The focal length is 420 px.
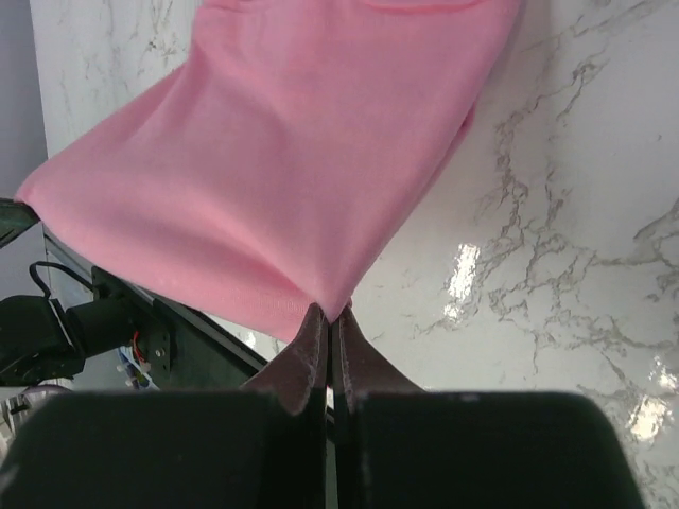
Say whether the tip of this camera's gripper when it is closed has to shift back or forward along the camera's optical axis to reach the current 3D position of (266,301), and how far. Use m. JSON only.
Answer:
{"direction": "forward", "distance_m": 0.021}

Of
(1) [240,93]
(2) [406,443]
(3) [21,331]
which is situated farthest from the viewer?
(3) [21,331]

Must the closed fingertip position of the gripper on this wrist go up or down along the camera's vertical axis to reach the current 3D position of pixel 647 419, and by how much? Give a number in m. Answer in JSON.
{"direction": "down", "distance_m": 0.053}

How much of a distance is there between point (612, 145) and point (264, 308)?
161 millimetres

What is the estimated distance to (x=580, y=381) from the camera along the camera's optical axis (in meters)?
0.200

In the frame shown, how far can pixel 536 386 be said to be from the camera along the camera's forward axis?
0.703 ft

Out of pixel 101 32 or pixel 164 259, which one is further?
pixel 101 32

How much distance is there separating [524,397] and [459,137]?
7.82 inches

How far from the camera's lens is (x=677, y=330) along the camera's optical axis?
0.171 m

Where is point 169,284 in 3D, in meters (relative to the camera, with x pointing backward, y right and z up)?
(-0.198, -0.081, -0.014)

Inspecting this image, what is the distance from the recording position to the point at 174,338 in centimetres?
45.7

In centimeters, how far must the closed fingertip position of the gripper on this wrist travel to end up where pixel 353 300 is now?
13.4

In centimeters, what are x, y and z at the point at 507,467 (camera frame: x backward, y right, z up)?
(-3.0, 1.2, -1.5)

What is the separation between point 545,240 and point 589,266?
22 mm

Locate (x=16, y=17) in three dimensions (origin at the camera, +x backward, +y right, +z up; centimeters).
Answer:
(-56.9, -44.4, 32.9)

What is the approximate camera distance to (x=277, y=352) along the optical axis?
347 millimetres

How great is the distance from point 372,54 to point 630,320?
18.0 centimetres

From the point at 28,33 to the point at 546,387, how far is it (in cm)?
76.2

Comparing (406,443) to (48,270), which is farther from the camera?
(48,270)

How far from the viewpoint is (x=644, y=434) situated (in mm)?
187

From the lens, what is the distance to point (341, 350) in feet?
0.325

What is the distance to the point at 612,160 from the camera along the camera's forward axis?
0.570 ft

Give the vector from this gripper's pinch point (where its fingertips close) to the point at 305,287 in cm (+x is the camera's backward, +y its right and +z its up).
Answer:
(-0.4, -1.0, 0.9)

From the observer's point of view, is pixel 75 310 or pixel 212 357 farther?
pixel 75 310

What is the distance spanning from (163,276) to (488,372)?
0.587ft

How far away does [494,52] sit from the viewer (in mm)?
186

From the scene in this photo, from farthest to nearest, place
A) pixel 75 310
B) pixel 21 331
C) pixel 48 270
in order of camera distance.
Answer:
pixel 48 270 → pixel 75 310 → pixel 21 331
